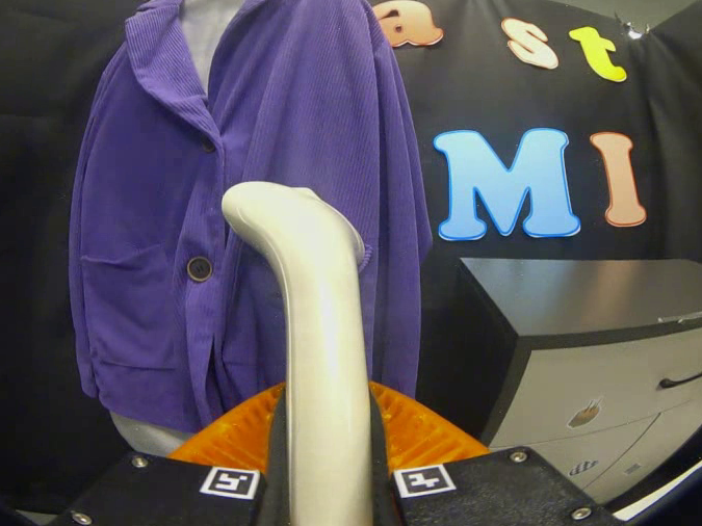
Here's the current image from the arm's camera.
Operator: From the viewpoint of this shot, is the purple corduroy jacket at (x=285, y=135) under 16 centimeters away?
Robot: no
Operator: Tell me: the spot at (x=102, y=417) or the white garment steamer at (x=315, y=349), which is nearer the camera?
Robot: Going with the white garment steamer at (x=315, y=349).
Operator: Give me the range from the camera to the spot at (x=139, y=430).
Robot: Roughly 32 centimeters from the viewpoint.
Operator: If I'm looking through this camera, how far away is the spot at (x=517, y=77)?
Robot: 72 centimeters from the camera.
